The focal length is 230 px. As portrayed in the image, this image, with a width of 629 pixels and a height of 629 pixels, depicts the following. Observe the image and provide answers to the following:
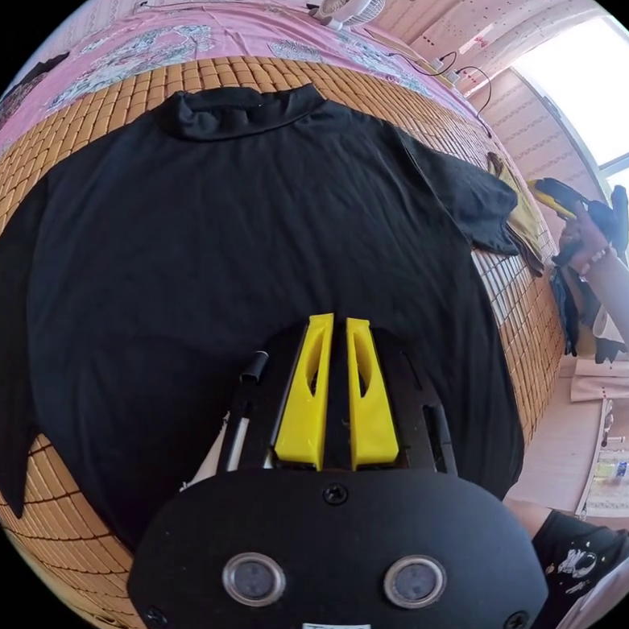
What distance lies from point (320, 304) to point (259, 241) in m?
0.067

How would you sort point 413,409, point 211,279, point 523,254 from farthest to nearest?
point 523,254
point 211,279
point 413,409

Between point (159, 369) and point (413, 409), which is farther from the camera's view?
point (159, 369)

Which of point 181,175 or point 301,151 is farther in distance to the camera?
point 301,151

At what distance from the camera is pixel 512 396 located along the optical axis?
0.232 metres

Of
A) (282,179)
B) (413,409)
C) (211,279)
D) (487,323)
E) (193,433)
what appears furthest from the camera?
(487,323)

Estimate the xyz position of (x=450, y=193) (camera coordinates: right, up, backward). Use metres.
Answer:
(0.182, 0.168, -0.249)

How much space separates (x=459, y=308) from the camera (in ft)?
0.709

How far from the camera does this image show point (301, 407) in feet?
0.245

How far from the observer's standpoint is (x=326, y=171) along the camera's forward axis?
0.658 ft

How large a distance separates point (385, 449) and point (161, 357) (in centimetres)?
14.0

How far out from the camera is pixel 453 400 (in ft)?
0.632

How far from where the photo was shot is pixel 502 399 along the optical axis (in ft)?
0.728

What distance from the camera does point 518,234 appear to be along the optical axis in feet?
1.065

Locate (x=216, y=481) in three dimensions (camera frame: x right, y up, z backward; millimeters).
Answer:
(-28, -44, -48)

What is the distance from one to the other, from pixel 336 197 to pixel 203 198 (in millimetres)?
118

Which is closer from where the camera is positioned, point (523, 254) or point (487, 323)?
point (487, 323)

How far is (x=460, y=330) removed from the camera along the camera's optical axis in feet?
0.694

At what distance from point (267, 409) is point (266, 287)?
104 millimetres

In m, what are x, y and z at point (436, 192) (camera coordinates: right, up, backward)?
(0.153, 0.159, -0.240)

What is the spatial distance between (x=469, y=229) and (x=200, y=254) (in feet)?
1.062

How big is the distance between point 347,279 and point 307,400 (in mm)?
126

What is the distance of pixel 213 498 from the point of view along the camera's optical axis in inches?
1.73
